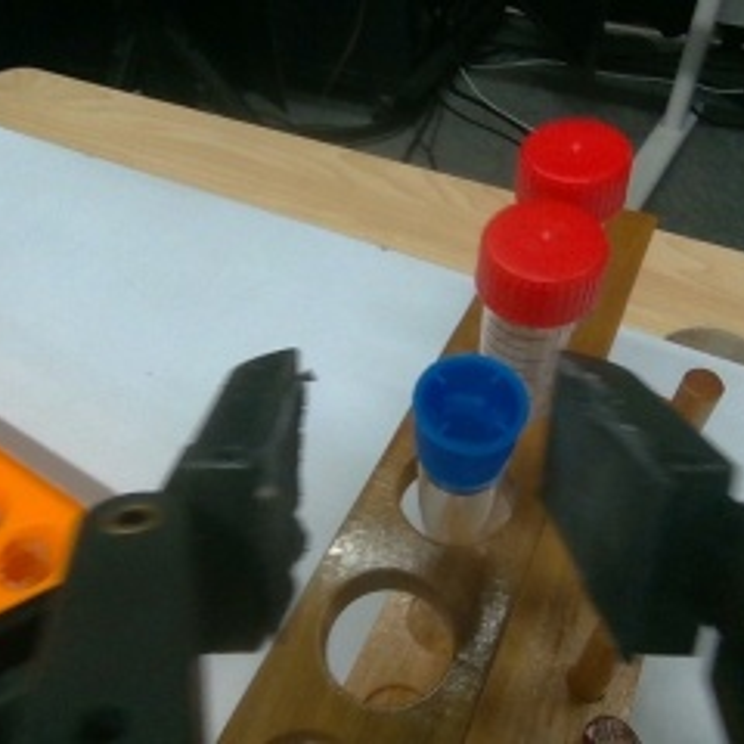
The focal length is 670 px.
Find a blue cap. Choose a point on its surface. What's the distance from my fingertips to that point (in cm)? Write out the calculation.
Where the fingertips would meet: pixel (411, 422), depth ~ 11.2 cm
Blue cap: pixel (472, 395), depth ~ 9.7 cm
Forward = object depth - fingertip depth = 9.7 - 11.2 = -1.5 cm
Right of the fingertips ~ 0.8 cm
Down from the fingertips ~ -0.5 cm
Straight-line distance = sqrt(forward**2 + right**2 + down**2) = sqrt((-1.5)**2 + 0.8**2 + (-0.5)**2) = 1.8 cm
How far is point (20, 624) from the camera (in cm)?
6.6
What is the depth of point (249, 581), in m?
0.080
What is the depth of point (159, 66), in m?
1.415
